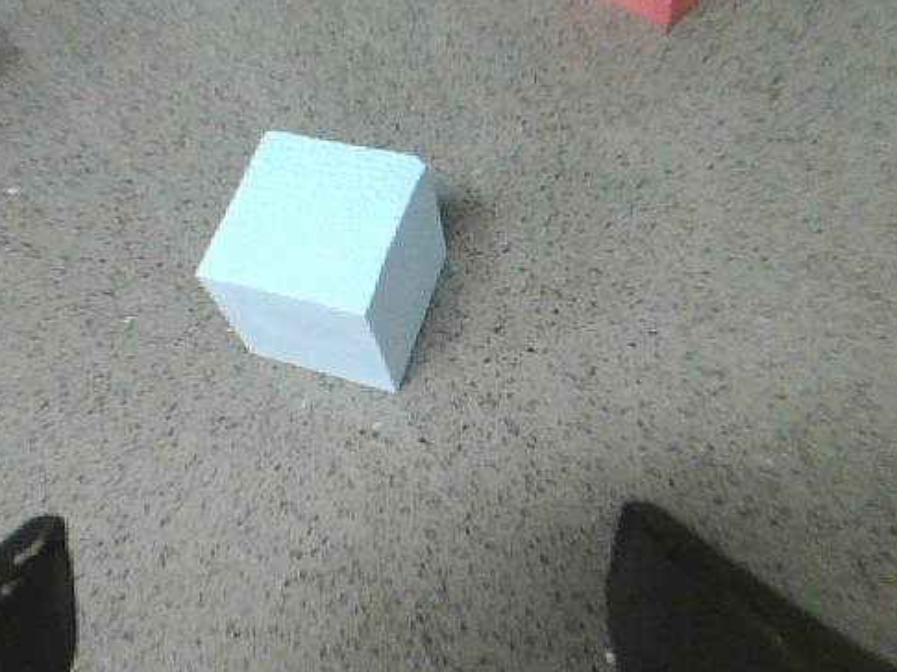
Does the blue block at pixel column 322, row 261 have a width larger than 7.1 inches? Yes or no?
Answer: No
